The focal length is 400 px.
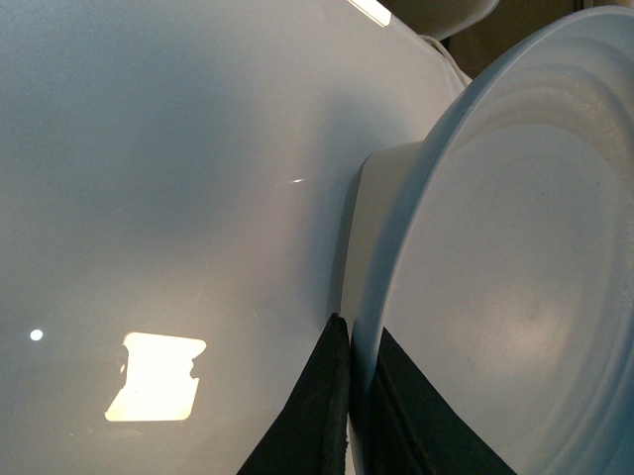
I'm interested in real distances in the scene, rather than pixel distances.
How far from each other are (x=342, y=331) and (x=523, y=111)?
0.10 meters

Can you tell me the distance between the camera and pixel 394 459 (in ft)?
0.22

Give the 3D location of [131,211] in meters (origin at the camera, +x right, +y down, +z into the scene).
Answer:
(-0.156, -0.027, 0.332)

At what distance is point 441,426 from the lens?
66 mm

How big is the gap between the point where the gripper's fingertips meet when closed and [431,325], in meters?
0.04

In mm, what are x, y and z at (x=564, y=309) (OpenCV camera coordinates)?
(106, 28, 167)

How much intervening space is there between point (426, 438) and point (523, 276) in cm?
10.5

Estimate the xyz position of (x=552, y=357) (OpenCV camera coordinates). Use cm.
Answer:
(10.2, 4.9, 16.9)

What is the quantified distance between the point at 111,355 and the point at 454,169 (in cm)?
30.7

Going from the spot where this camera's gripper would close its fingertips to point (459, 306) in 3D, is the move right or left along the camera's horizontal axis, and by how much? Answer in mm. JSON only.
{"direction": "right", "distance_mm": 38}

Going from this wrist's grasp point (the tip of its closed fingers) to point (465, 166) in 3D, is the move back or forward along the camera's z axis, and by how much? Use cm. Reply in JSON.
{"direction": "forward", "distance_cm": 2.2}

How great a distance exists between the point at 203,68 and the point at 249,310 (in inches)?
9.32

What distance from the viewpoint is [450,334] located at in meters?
0.13

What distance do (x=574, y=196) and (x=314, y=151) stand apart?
0.31m

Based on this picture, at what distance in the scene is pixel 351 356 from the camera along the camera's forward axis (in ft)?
0.28

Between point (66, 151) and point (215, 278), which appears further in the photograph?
point (215, 278)

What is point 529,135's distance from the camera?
0.14 metres

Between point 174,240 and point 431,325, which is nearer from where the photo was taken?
point 431,325

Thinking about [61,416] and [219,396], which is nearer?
[61,416]

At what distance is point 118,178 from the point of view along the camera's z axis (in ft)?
1.07

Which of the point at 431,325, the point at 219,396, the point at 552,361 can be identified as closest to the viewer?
the point at 431,325

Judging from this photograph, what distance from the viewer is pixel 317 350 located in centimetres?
8.3

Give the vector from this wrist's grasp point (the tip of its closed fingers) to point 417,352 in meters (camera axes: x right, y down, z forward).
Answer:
(0.023, 0.013, 0.022)

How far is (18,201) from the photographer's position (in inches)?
11.28

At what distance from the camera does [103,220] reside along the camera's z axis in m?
0.32

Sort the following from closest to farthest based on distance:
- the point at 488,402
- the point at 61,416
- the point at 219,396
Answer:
1. the point at 488,402
2. the point at 61,416
3. the point at 219,396

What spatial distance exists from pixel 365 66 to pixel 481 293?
0.42 m
